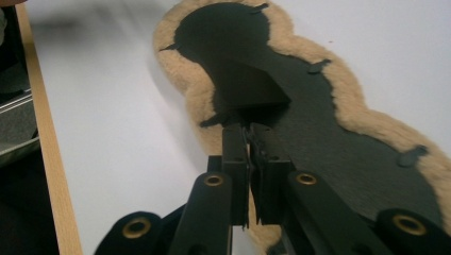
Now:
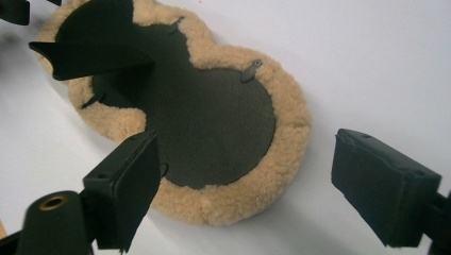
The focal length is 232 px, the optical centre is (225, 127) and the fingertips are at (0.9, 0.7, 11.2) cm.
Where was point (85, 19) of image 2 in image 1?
[211, 22]
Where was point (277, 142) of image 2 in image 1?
out of view
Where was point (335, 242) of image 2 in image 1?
out of view
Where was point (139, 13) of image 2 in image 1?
[278, 38]
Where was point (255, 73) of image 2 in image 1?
[418, 161]
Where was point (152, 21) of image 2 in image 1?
[292, 52]
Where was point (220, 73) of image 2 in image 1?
[370, 143]
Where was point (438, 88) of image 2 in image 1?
out of view
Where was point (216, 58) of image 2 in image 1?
[372, 127]
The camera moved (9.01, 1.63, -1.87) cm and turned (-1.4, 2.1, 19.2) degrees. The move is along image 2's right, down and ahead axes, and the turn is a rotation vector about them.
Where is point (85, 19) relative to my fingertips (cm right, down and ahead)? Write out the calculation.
In image 1: (211, 22)
Lens distortion: small
With the camera's turn undone = (211, 22) rotated by (1.4, -2.1, -19.2) degrees = (167, 27)
Parallax in x = 167 - 85 = 82 px
Pixels from centre = 167 - 225 = -58 px
Depth = (focal length * move right - pixels from centre * move ahead) / parallax = (232 * 9.01 - (-58) * (-1.87)) / 82 = (2090.32 - 108.46) / 82 = 1981.86 / 82 = 24.2 cm
Right of the camera ~ -14.8 cm
Down from the camera ~ -11.3 cm
Offset = (right, down, depth) - fingertips = (-14.8, -11.3, 24.2) - (0.9, 0.7, 11.2) = (-15.7, -12.0, 13.0) cm
Between the fingers? no
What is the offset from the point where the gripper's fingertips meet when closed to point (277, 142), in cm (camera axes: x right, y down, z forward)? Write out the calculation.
In image 1: out of view, so can't triangulate
Depth by eye ~ 13.7 cm
Right of the camera = (x - centre x) * depth / focal length = (277 - 225) * 13.7 / 232 = 3.1 cm
Down from the camera = (y - centre y) * depth / focal length = (142 - 127) * 13.7 / 232 = 0.9 cm
Offset = (right, down, depth) - fingertips = (3.1, 0.9, 13.7) - (0.9, 0.7, 11.2) = (2.2, 0.2, 2.5) cm
Between the fingers? no
